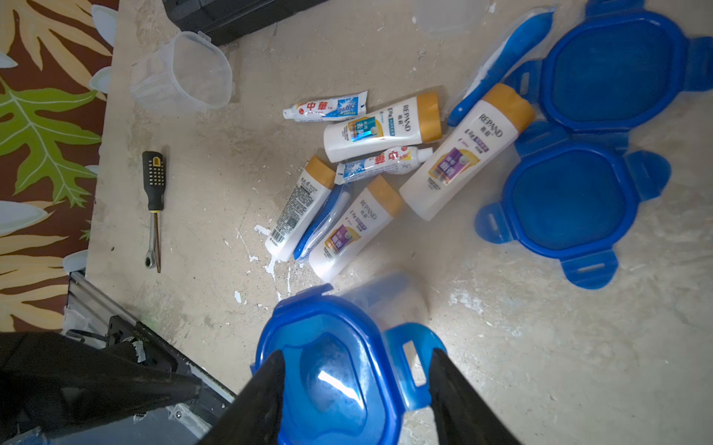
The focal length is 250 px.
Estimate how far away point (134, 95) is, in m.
0.367
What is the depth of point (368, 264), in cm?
27.4
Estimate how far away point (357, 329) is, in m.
0.118
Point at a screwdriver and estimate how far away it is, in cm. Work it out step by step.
Position in the image: (154, 180)
Edge pixels: (153, 151), (157, 272)
Apparent span = √((157 − 153)² + (272 − 151)²) = 121 px
Physical span ≈ 19.1 cm
Distance = focal length × physical span ÷ apparent span = 250 × 19.1 ÷ 121 = 39.5 cm
